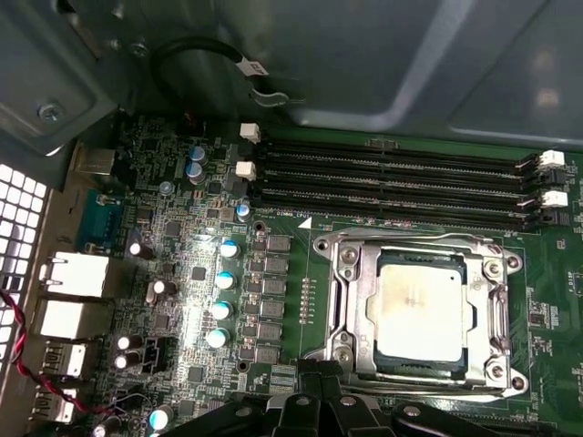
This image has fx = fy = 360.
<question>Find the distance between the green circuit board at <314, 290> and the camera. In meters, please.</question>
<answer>0.174 meters</answer>
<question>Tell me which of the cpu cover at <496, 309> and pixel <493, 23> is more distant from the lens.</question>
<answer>the cpu cover at <496, 309></answer>
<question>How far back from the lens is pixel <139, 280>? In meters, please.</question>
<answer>0.175 meters</answer>
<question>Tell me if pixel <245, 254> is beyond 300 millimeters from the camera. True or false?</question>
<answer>false</answer>
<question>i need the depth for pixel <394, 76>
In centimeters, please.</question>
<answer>15.5 centimeters</answer>
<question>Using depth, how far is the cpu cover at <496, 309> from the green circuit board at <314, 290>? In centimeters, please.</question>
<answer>8.5 centimeters</answer>
